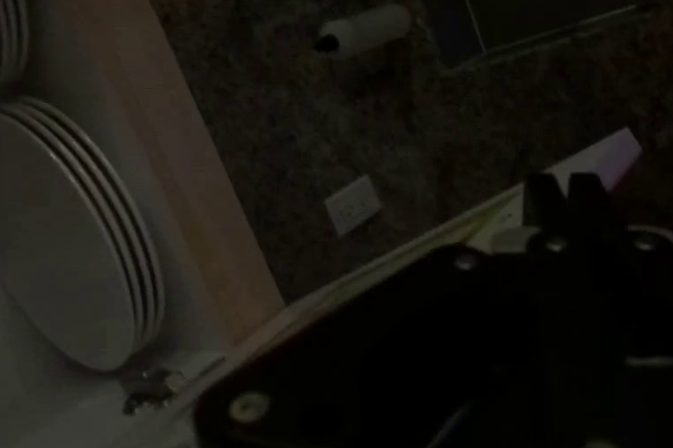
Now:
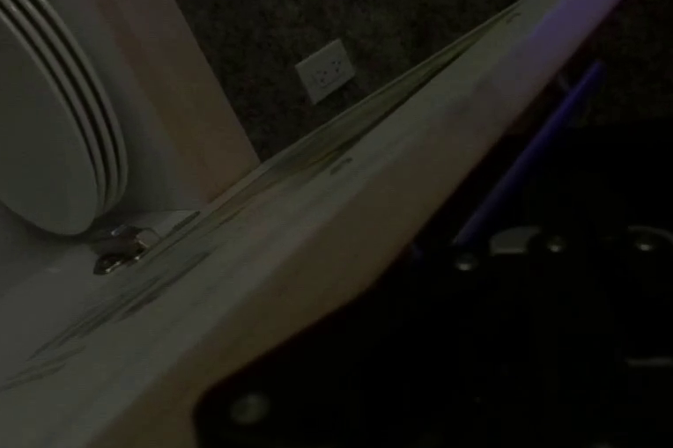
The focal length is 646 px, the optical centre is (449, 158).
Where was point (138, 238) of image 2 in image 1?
[167, 382]
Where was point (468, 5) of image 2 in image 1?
[489, 146]
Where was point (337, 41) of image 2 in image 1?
[365, 178]
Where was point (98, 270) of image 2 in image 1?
[127, 410]
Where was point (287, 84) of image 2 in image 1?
[316, 219]
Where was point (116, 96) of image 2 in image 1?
[160, 245]
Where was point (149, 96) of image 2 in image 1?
[189, 246]
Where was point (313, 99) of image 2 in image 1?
[339, 232]
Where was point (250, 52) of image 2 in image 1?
[284, 189]
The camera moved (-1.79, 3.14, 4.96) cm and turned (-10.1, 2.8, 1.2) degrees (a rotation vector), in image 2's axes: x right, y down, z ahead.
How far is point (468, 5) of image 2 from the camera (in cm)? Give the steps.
In image 1: (489, 146)
Lens distortion: small
Without the rotation = (489, 146) rotated by (10.1, -2.8, -1.2) degrees = (456, 30)
Parallax in y = 30 - 5 = 25 px
Pixels from centre = 30 - 158 = -128 px
Depth = (focal length × move down - pixels from centre × move ahead) / parallax = (646 × 3.14 - (-128) × 4.96) / 25 = (2028.44 - (-634.88)) / 25 = 2663.32 / 25 = 106.5 cm
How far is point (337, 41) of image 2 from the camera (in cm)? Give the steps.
In image 1: (365, 178)
Lens distortion: small
Without the rotation = (365, 178) rotated by (10.1, -2.8, -1.2) degrees = (331, 65)
Parallax in y = 65 - 41 = 24 px
Pixels from centre = 65 - 158 = -93 px
Depth = (focal length × move down - pixels from centre × move ahead) / parallax = (646 × 3.14 - (-93) × 4.96) / 24 = (2028.44 - (-461.28)) / 24 = 2489.72 / 24 = 103.7 cm
